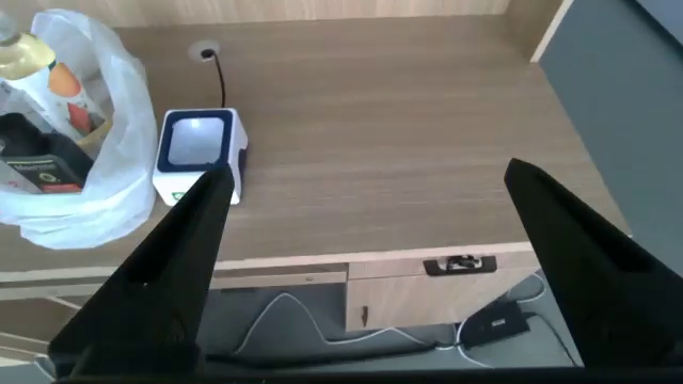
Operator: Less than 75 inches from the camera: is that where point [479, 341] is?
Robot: yes
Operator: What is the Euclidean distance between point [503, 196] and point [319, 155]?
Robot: From point [503, 196] to point [319, 155] it is 10.1 inches.
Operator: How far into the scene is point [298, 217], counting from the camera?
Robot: In camera coordinates, point [298, 217] has a depth of 17.2 inches.
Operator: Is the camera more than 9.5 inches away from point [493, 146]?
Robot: yes
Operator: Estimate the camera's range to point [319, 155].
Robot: From the lens, point [319, 155] is about 19.4 inches away.
